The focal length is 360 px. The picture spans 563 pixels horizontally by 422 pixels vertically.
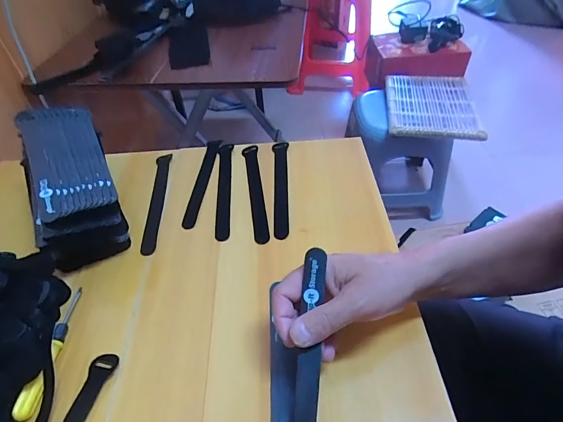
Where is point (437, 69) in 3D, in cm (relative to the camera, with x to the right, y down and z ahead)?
(48.2, -43.9, 110.6)

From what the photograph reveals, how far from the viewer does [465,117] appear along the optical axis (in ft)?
2.958

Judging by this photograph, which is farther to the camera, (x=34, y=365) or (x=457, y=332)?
(x=457, y=332)

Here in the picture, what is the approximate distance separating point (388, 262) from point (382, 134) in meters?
0.696

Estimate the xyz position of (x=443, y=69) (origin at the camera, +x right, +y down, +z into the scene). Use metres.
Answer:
(0.501, -0.439, 1.107)

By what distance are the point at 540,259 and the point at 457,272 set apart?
3.81 inches

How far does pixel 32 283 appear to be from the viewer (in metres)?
0.353

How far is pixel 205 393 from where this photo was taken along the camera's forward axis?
1.039ft

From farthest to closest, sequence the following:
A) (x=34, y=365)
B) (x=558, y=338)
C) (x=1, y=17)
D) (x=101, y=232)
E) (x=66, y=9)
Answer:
1. (x=66, y=9)
2. (x=1, y=17)
3. (x=558, y=338)
4. (x=101, y=232)
5. (x=34, y=365)

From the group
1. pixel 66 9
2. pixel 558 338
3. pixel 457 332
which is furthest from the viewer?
pixel 66 9

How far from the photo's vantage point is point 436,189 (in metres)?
1.024

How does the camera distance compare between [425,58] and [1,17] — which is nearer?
[1,17]

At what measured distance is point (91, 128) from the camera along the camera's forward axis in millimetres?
465

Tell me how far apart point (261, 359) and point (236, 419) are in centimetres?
5.3

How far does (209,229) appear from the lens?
0.457m

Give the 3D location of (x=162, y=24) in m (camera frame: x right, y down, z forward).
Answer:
(-0.285, -0.448, 0.860)

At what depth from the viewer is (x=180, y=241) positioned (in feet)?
1.450

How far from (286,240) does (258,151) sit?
0.606ft

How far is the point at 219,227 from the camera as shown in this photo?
1.513 ft

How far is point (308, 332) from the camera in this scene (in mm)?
287

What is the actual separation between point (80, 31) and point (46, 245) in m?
0.756

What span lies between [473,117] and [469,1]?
1.663m

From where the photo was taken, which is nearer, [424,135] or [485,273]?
[485,273]
